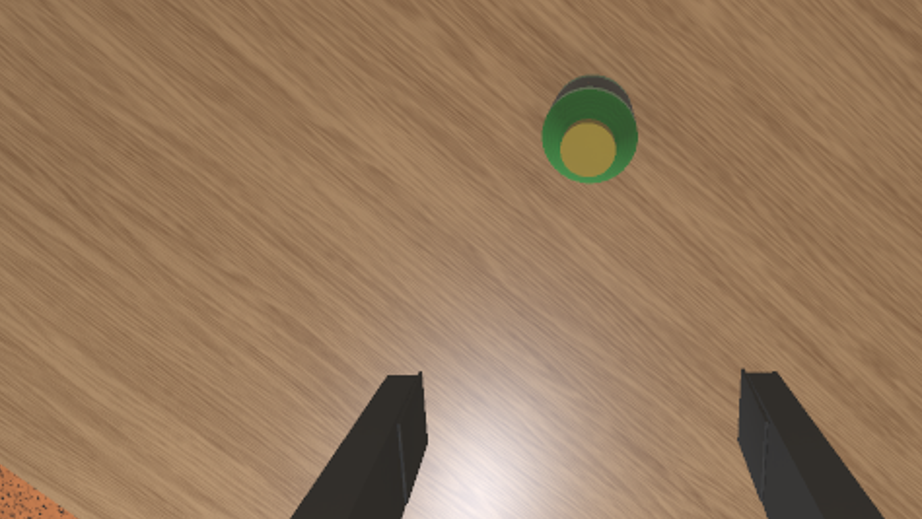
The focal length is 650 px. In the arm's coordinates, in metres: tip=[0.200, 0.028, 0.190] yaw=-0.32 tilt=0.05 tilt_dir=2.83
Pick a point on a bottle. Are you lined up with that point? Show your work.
Bottle: at (590, 129)
Spot straight below the gripper: (596, 160)
Error right in the picture ≈ -0.003 m
Error up in the picture ≈ 0.017 m
Picture right, in the arm's axes = (cos(yaw), sin(yaw)) = (cos(-0.32), sin(-0.32)) = (0.949, -0.315)
Picture up, in the arm's axes = (-sin(yaw), cos(yaw)) = (0.315, 0.949)
Move = error right × picture right + error up × picture up = -0.003 × (0.949, -0.315) + 0.017 × (0.315, 0.949) = (0.003, 0.017) m
Target = tip + move = (0.200, 0.028) + (0.003, 0.017) = (0.203, 0.045) m
Length of the move = √(0.003² + 0.017²) = 0.017 m
Lined up (within 0.02 m)? 0.017 < 0.02, so yes
